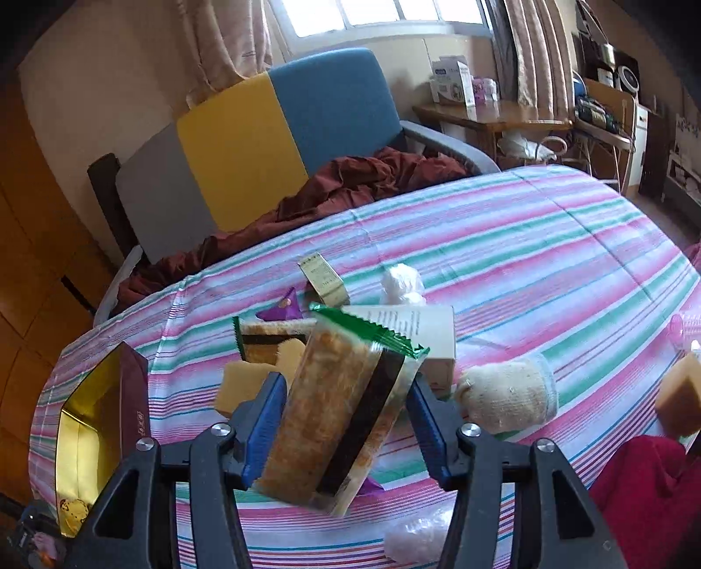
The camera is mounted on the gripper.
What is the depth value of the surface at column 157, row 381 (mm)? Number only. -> 305
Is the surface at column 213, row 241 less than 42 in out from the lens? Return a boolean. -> True
